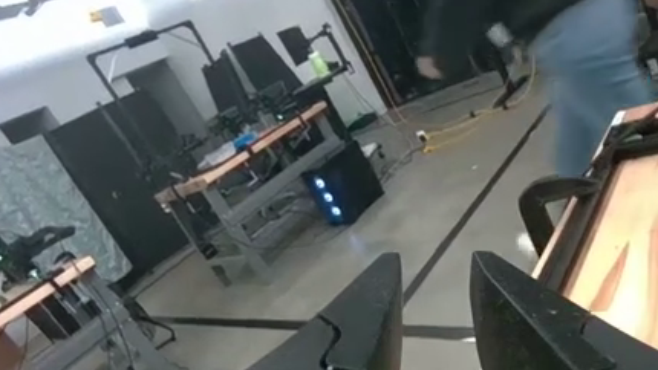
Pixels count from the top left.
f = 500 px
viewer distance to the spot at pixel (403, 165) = 171.2 inches
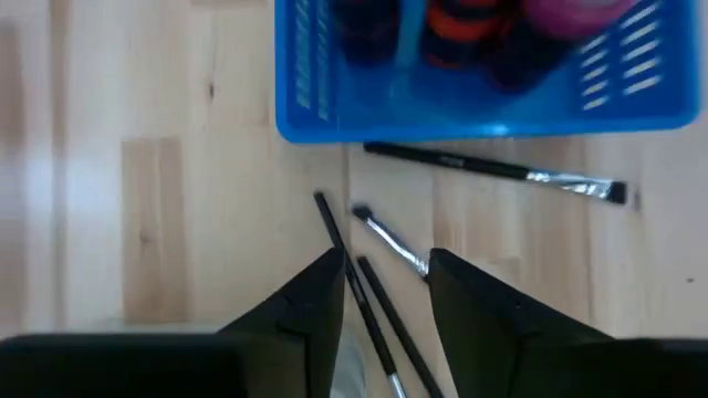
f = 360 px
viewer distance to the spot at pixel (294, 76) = 5.7 inches
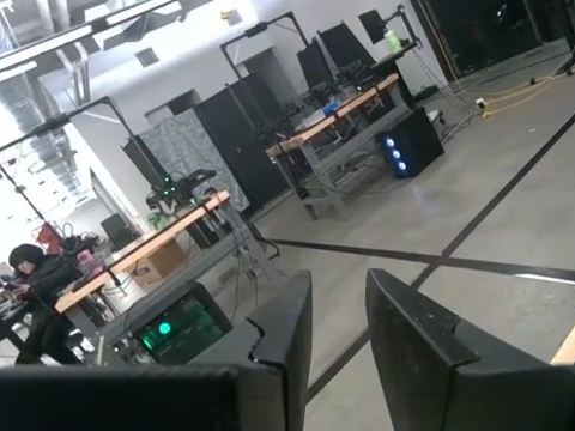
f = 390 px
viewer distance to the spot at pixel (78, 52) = 163.7 inches
